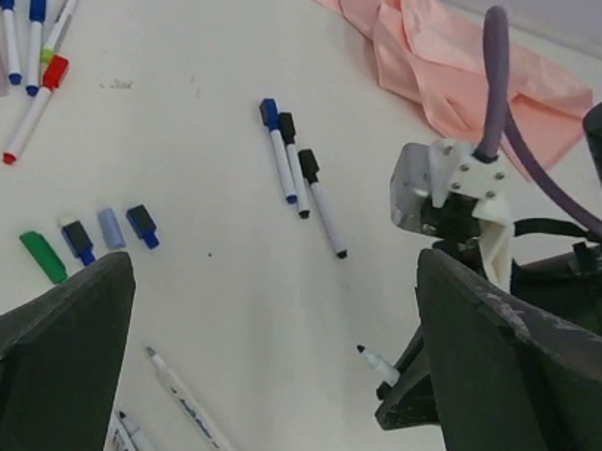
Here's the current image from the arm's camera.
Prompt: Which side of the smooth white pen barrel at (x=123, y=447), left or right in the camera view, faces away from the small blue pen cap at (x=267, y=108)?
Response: left

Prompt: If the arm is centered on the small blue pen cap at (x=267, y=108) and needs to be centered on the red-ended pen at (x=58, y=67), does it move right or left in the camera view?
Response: left

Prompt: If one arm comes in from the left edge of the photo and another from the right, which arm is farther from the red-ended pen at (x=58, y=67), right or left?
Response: right

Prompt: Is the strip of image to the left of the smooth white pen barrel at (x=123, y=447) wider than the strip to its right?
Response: no

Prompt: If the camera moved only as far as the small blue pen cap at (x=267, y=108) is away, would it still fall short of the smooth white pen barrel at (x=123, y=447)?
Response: no

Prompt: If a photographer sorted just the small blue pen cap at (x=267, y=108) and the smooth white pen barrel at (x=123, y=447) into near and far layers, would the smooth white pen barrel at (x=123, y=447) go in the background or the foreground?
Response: the foreground

